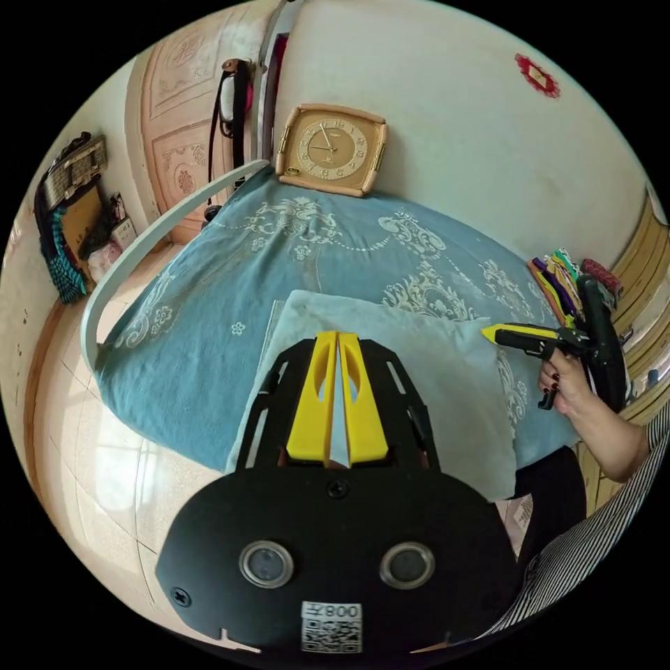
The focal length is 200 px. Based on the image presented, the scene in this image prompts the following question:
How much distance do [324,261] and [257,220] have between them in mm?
340

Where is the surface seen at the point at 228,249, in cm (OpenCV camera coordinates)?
(-34.6, -27.8, 51.4)

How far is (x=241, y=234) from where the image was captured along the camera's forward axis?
1.830ft

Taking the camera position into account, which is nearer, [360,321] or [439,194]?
[360,321]

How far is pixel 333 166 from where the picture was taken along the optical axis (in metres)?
0.79

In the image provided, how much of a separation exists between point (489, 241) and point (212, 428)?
1627 millimetres

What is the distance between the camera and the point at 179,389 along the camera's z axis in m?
0.30

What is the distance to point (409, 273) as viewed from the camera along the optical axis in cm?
60.3

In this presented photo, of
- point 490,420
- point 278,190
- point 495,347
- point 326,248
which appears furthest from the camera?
point 278,190

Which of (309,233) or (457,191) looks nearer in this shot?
(309,233)

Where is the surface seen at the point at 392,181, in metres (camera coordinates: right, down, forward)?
(0.316, -0.944, 0.926)

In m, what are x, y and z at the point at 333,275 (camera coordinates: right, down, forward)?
(-0.019, -0.178, 0.531)

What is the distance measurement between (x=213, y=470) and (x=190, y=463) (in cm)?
5.1

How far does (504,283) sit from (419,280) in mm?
595

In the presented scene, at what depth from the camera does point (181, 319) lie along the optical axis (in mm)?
371

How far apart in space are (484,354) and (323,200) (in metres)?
0.90

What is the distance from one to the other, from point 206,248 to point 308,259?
335mm

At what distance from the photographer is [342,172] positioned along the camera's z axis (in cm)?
80.8

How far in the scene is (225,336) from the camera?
37.7 centimetres

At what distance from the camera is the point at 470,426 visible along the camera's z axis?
331 mm

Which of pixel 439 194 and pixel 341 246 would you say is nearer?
pixel 341 246

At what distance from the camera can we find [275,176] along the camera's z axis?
829 mm

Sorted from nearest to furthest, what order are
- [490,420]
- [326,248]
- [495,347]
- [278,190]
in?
1. [490,420]
2. [495,347]
3. [326,248]
4. [278,190]
